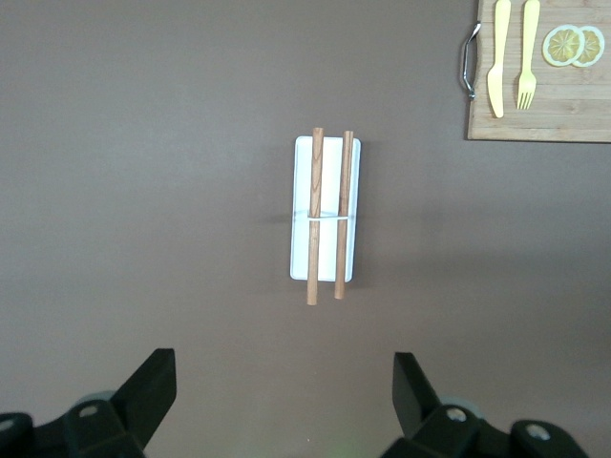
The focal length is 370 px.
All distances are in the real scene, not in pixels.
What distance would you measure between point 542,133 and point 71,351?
897 millimetres

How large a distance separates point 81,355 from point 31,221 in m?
0.26

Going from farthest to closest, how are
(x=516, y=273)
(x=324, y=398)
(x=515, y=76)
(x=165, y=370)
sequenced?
1. (x=324, y=398)
2. (x=516, y=273)
3. (x=515, y=76)
4. (x=165, y=370)

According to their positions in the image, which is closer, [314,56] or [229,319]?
[314,56]

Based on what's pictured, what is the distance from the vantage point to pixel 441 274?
0.64 metres

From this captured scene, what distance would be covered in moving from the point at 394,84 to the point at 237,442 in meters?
0.70

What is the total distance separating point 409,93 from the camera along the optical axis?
0.59 m

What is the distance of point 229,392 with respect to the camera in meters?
0.68

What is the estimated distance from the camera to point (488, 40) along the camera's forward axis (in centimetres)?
57.0

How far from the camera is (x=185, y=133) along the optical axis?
61.0 cm

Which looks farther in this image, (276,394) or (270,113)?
(276,394)

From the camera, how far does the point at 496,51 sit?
22.45 inches

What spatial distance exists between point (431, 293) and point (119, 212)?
1.826ft

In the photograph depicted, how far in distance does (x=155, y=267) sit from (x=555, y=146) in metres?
0.70

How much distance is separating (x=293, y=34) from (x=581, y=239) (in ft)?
1.93

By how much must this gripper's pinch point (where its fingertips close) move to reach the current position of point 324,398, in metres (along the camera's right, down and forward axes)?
(0.039, 0.241, 0.512)

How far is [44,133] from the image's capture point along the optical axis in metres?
0.61

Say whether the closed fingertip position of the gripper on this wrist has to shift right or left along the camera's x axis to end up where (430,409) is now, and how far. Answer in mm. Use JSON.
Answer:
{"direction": "right", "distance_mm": 48}

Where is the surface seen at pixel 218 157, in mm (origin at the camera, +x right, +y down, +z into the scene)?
(-150, -125, 615)

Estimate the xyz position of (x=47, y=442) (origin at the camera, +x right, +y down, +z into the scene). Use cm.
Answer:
(-7.1, 5.7, 10.0)

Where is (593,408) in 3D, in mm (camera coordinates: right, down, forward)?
(518, 319, 668)

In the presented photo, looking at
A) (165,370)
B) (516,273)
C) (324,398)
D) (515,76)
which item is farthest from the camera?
(324,398)

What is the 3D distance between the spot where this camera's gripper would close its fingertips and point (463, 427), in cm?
8.4

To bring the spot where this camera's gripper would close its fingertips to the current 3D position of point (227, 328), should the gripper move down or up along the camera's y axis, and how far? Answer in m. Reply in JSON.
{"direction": "down", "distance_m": 0.108}

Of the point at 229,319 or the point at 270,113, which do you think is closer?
the point at 270,113

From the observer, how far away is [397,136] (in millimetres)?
605

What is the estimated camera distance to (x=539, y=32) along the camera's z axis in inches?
22.30
